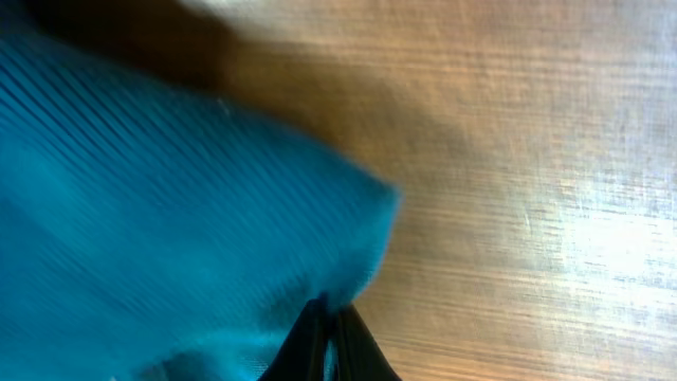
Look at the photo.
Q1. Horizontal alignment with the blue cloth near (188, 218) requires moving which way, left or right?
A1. left

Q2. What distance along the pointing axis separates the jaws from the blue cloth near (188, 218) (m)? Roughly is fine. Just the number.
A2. 0.01

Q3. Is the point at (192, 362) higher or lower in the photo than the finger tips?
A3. lower

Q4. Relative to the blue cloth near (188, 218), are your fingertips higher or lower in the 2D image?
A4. lower

